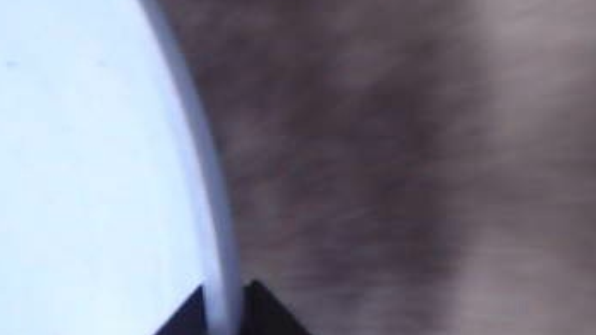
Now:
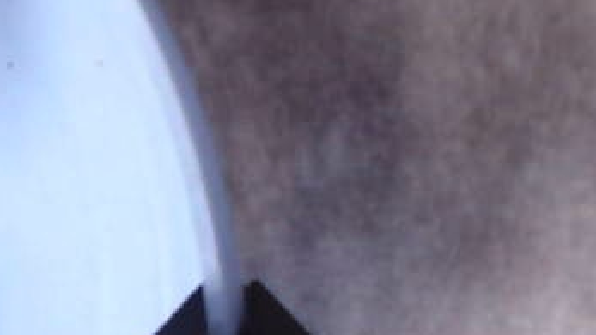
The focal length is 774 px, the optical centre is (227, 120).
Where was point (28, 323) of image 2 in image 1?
out of view
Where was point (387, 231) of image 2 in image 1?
out of view
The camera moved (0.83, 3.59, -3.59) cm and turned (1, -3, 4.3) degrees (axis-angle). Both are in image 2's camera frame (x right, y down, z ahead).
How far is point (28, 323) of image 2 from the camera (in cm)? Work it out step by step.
Same point in image 1: out of view, so can't triangulate
Depth ≈ 15.9 cm
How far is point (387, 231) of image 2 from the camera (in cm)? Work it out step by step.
Same point in image 1: out of view, so can't triangulate
Depth ≈ 18.4 cm
